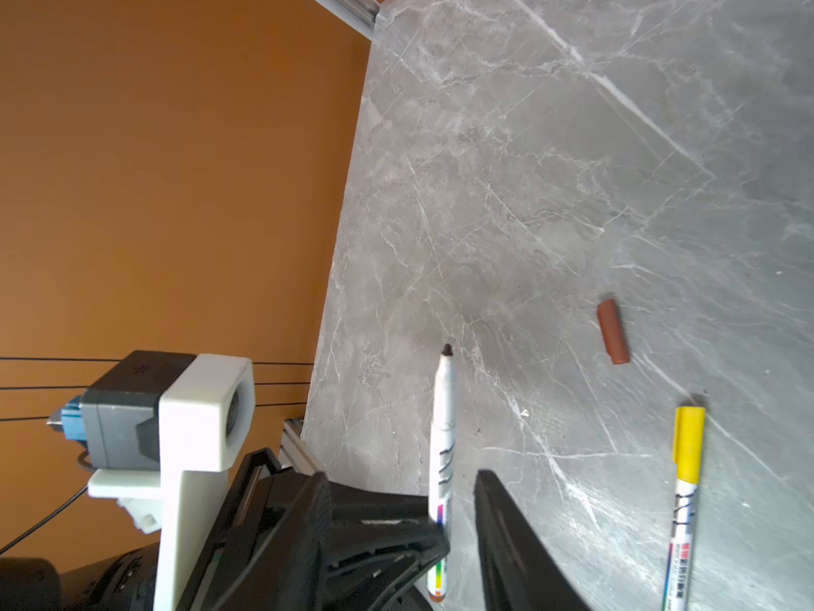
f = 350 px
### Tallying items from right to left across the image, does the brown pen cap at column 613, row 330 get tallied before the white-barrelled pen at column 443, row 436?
yes

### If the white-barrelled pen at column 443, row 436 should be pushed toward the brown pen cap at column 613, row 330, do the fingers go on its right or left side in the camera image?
left

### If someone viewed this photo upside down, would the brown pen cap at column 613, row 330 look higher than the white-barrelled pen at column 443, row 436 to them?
no

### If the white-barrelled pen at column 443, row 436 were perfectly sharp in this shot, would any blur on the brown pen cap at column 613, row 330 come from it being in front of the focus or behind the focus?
behind the focus

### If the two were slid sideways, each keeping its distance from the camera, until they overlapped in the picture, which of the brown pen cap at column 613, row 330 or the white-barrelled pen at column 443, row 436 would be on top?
the white-barrelled pen

